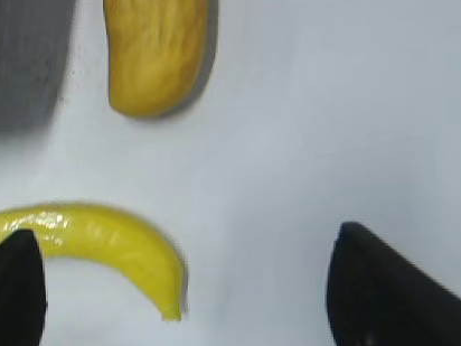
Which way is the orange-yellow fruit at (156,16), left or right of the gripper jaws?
Left
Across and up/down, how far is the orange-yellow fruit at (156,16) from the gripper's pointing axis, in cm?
Left 1.3 cm; up 2.1 cm
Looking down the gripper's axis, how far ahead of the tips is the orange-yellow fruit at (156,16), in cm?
~19.5 cm
